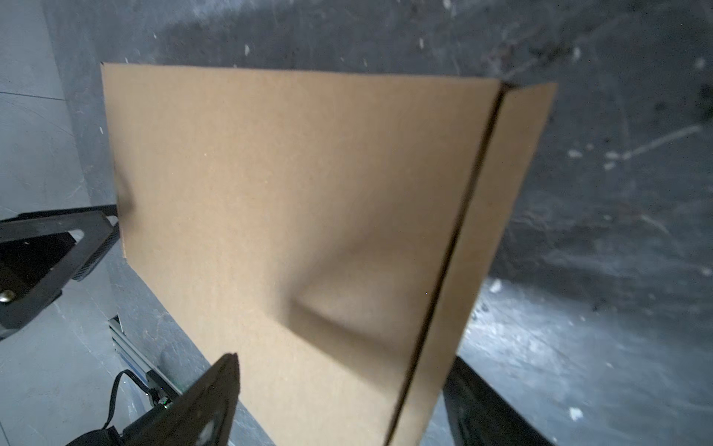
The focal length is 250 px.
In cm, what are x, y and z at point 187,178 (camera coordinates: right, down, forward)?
(-8.4, -2.3, 13.5)

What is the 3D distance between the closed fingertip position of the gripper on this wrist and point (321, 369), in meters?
0.012

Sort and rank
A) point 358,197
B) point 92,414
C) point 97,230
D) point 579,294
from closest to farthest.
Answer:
point 358,197, point 579,294, point 97,230, point 92,414

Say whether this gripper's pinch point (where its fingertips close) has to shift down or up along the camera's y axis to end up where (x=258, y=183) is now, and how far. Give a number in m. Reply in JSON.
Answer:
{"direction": "up", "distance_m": 0.066}

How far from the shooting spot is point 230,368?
88 millimetres

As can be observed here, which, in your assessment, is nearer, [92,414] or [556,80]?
[556,80]

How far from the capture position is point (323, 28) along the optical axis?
142mm

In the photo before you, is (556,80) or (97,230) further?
(97,230)

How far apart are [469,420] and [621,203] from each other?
93 millimetres

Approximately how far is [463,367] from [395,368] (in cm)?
2.2

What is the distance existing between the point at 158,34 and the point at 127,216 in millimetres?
158

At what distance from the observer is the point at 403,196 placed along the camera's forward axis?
0.074 metres

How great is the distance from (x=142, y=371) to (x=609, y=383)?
669 mm

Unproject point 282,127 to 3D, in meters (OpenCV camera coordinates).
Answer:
(-0.022, -0.033, 0.092)

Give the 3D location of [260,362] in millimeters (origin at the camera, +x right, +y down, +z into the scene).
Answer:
(-41, 64, 123)

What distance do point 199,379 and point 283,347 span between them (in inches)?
1.54

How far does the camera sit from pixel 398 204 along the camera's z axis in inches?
2.95

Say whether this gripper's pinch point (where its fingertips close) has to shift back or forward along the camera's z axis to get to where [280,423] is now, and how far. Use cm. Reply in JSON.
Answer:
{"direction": "forward", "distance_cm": 2.6}

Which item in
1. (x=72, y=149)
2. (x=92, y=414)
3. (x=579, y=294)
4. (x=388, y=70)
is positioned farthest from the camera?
(x=92, y=414)

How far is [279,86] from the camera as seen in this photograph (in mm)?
90

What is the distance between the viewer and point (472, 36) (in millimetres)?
107

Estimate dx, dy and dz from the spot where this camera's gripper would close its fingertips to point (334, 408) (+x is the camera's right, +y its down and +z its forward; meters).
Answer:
(-0.004, 0.018, 0.005)

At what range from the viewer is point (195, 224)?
0.136 meters

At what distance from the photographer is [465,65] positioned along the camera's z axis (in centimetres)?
11.0

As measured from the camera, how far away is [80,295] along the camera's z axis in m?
0.519

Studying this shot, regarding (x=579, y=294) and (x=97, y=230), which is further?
(x=97, y=230)
